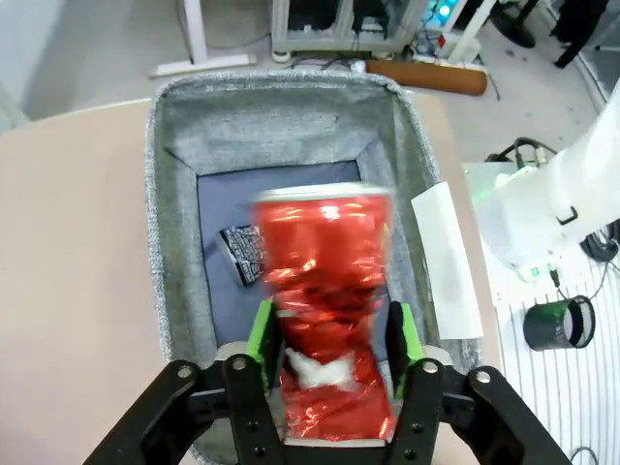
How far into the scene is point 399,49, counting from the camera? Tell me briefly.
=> 1.35 meters or so.
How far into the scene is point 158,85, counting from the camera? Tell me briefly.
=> 1.33 meters or so.
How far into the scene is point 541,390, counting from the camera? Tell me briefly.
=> 0.45 meters or so.
